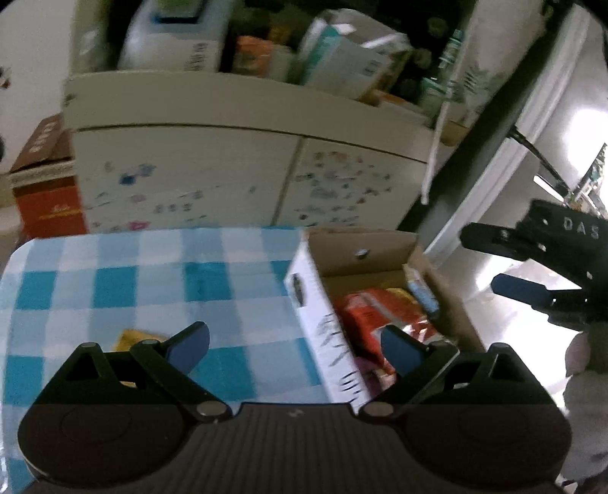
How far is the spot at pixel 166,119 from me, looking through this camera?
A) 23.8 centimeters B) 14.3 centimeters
A) 23.8 centimeters
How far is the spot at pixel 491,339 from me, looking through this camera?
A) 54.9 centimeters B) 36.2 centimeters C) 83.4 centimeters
C) 83.4 centimeters
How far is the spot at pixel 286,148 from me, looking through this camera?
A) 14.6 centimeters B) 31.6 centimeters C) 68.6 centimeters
B) 31.6 centimeters
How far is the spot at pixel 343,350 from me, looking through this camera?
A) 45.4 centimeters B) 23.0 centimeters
B) 23.0 centimeters
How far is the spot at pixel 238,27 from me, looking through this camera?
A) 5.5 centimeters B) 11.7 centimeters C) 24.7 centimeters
C) 24.7 centimeters
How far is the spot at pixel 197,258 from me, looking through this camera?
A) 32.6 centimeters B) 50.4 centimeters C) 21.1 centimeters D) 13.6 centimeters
A) 32.6 centimeters
